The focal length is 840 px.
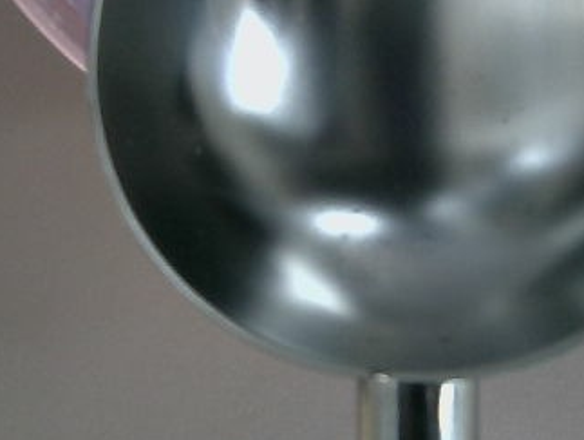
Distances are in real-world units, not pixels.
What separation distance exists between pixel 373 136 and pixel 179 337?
0.176 metres

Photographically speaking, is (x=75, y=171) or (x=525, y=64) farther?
(x=75, y=171)

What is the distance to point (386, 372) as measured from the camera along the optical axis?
11.2 cm

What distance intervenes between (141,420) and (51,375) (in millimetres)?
34

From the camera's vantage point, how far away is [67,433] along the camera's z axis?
11.47 inches

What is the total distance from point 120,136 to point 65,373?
0.180m

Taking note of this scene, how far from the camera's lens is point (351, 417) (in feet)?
0.997

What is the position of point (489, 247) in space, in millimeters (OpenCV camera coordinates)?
(30, 4, 126)

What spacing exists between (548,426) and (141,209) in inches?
9.40

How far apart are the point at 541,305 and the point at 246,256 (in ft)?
0.145

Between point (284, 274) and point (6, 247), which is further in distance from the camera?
point (6, 247)

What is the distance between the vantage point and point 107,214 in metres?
0.283

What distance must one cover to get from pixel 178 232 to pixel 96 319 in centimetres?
17.1

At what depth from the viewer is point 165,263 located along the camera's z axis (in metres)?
0.124

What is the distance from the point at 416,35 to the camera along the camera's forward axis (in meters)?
0.133

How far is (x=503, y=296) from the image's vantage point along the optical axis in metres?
0.122

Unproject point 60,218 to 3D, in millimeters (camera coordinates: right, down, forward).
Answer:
(-76, -1, 281)

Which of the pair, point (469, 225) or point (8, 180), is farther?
point (8, 180)

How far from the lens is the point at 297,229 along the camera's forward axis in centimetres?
13.0

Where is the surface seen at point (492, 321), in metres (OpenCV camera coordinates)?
(0.029, 0.014, 0.119)

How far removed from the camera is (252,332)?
0.120m
